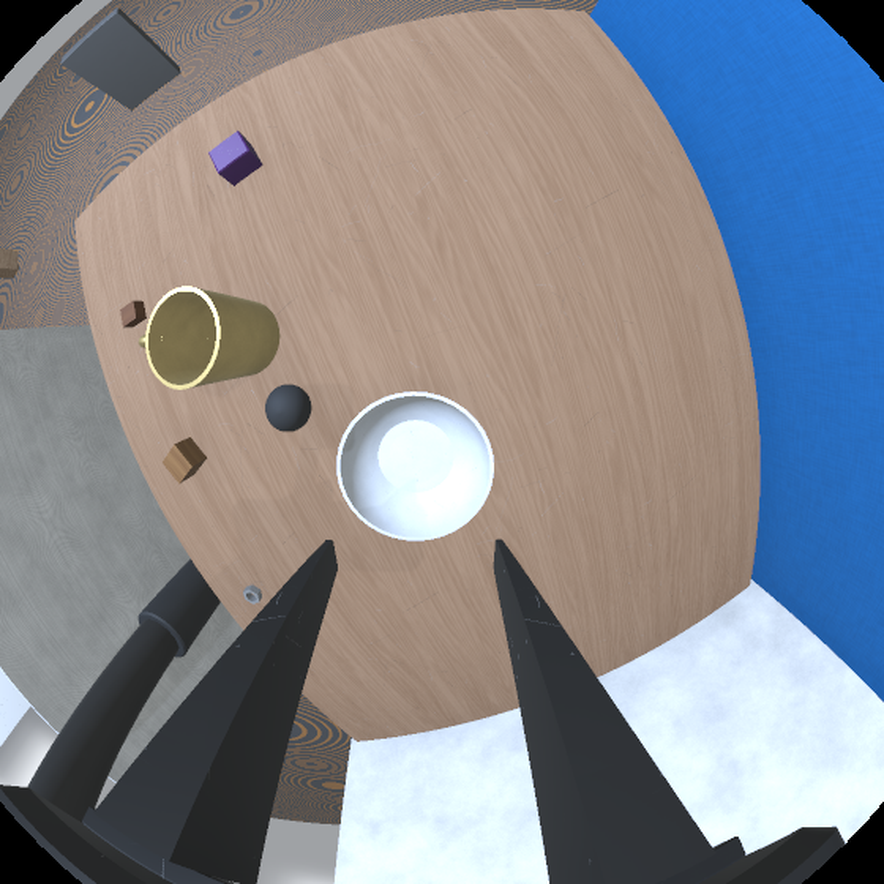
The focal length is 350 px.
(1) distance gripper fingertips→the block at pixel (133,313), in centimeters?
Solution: approx. 35.9 cm
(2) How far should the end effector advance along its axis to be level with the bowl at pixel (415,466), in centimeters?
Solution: approx. 17.2 cm
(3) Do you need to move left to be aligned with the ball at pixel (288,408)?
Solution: yes
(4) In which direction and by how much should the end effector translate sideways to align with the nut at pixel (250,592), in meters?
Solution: 0.208 m left
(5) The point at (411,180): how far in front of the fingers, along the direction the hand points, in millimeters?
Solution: approx. 185 mm
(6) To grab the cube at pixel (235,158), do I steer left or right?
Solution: left
